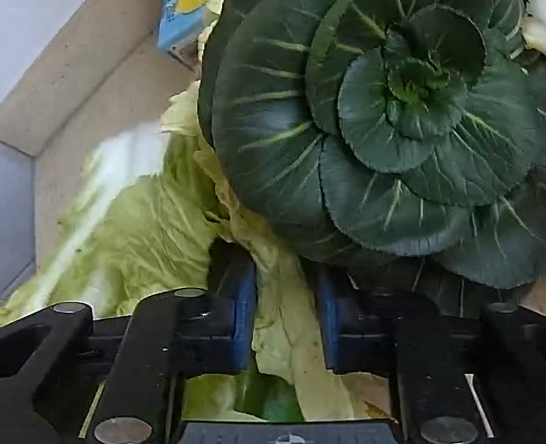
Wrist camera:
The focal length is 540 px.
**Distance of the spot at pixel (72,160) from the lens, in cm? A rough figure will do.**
33 cm.

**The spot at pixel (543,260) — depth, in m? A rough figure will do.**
0.12 m from the camera.

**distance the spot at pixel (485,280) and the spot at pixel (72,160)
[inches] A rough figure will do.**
My estimate is 11 in.

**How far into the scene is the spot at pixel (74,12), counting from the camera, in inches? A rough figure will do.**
That's 12 in.

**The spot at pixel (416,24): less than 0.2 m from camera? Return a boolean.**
true

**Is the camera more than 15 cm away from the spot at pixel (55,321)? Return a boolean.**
false

